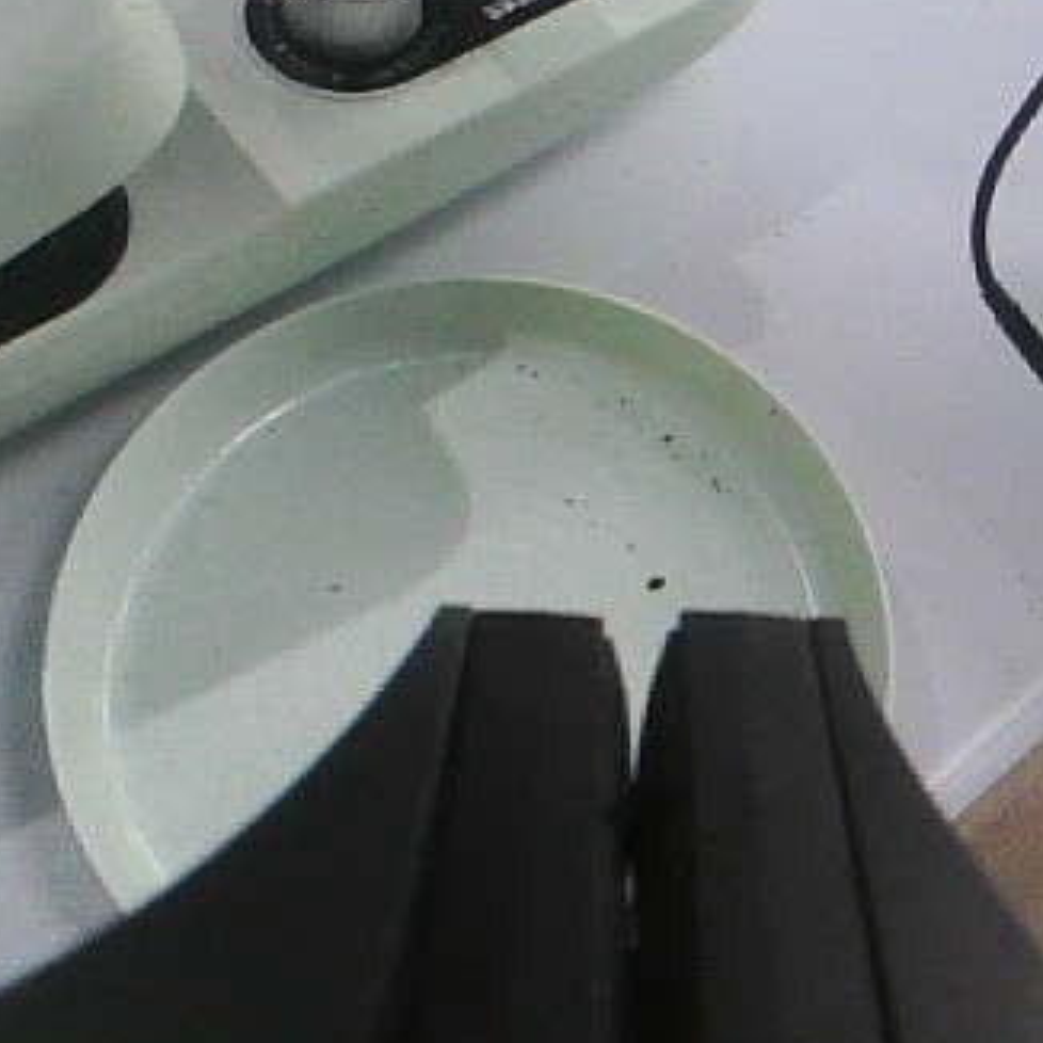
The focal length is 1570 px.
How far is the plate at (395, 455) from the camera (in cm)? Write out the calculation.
Physical span ≈ 18.2 cm
Opposite edges: (45, 654), (810, 442)
Span in the image = √((810 - 45)² + (654 - 442)²) = 794 px
Depth = focal length · physical span / span in the image = 1570 · 18.2 / 794 = 36.0 cm
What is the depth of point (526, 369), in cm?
40.6
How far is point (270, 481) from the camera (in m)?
0.380
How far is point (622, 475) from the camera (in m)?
0.393
